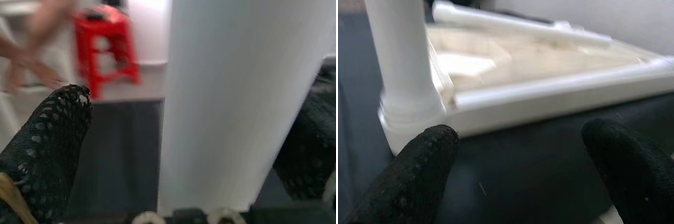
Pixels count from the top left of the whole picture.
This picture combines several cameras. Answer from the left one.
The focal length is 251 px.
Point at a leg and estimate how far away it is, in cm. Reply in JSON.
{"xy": [239, 61], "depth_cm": 5.8}
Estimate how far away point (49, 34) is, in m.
0.88
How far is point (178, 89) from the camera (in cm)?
6.3
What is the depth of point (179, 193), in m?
0.08
